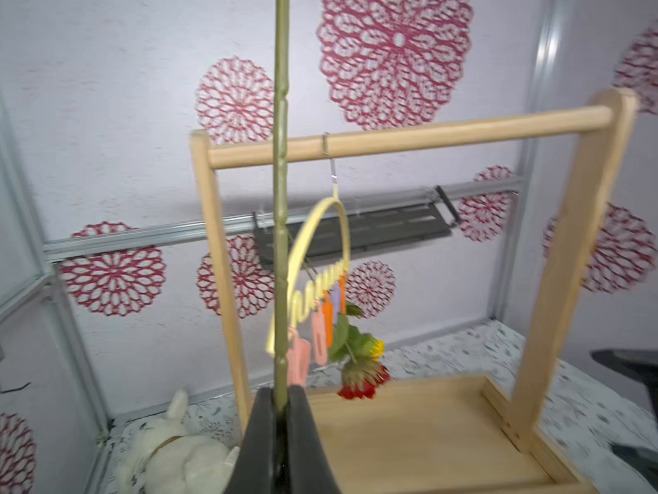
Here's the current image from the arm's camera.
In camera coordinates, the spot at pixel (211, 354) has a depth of 67 cm.
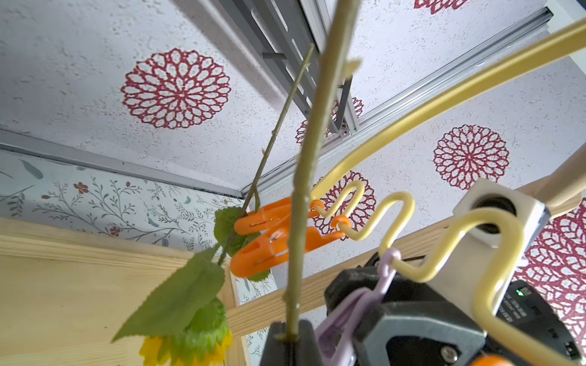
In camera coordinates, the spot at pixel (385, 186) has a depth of 75 cm.
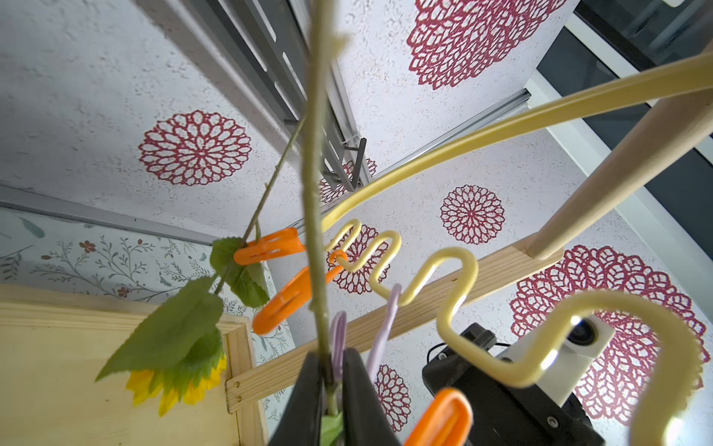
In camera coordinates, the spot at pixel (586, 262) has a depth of 64 cm.
